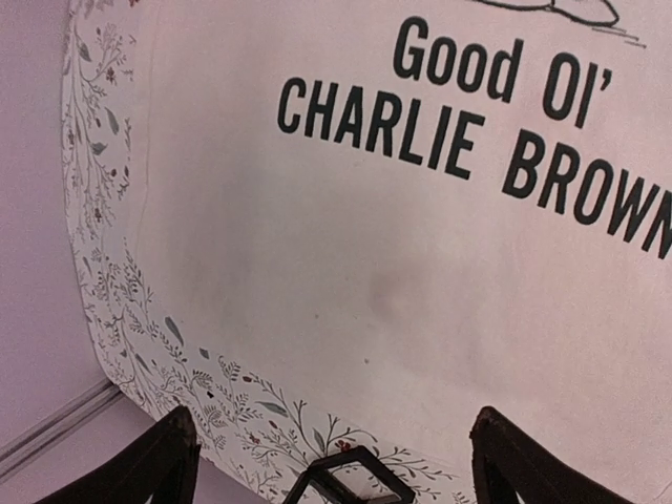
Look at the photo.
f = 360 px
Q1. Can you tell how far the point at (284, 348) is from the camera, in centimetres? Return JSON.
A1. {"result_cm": 24}

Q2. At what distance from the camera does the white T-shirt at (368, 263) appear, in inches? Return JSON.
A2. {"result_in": 7}

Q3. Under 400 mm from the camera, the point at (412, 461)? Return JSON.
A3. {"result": true}

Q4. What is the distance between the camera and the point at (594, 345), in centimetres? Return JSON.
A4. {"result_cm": 14}

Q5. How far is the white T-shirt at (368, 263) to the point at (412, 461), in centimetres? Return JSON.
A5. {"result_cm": 16}

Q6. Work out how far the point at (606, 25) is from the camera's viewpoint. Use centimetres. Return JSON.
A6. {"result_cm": 10}

